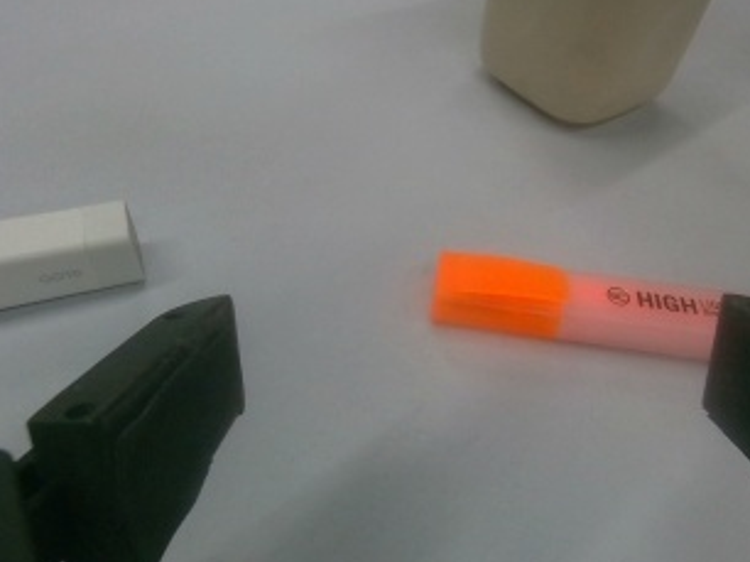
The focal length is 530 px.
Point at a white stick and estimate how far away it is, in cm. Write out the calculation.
Position in the image: (18, 261)
Edge pixels: (10, 219), (24, 302)
Size in the image = sqrt((24 - 10)**2 + (302 - 219)**2) = 84 px
Actual size ~ 2.4 cm
Depth = focal length * actual size / size in the image = 530 * 2.4 / 84 = 15.1 cm
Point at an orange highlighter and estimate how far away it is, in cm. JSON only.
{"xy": [572, 307], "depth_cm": 16.3}
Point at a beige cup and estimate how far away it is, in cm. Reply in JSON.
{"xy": [589, 47], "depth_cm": 22.0}
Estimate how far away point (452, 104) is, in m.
0.260
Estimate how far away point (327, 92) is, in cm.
25.5
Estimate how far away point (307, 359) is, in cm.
15.7
